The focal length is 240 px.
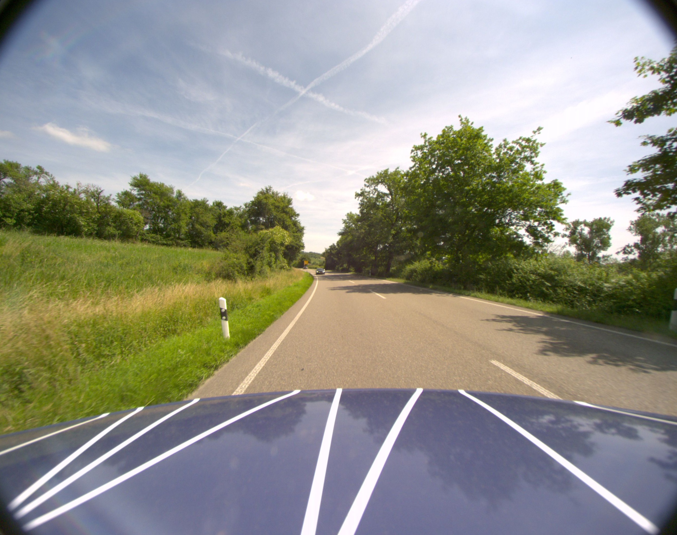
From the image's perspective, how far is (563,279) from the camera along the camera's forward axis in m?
9.80

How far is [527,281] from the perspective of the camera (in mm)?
11427

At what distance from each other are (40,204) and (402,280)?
32.6m

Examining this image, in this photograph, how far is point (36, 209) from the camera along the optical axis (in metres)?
20.6

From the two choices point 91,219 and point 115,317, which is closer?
point 115,317

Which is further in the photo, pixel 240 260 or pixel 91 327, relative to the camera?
pixel 240 260

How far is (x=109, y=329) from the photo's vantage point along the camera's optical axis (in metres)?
4.78

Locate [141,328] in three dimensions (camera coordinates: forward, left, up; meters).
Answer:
(5.41, 4.50, -1.33)

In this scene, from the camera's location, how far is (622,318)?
7483 millimetres

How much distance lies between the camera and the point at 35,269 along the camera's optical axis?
287 inches

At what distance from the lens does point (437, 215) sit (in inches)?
610

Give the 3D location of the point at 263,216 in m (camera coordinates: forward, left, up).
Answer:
(39.38, 12.55, 8.94)

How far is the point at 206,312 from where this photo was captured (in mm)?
7695

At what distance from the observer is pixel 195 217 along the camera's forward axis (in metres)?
44.1

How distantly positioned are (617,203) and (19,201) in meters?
35.7

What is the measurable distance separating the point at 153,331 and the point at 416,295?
11483mm

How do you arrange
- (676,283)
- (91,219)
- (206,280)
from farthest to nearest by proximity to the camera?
1. (91,219)
2. (206,280)
3. (676,283)

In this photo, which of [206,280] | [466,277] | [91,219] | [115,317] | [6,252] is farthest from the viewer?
[91,219]

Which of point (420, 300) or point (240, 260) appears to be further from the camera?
point (240, 260)

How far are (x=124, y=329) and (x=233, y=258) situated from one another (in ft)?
43.0

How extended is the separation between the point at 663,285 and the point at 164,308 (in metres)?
15.0

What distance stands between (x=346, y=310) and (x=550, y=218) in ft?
46.5

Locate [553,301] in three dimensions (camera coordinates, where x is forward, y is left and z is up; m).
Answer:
(9.73, -8.74, -1.28)
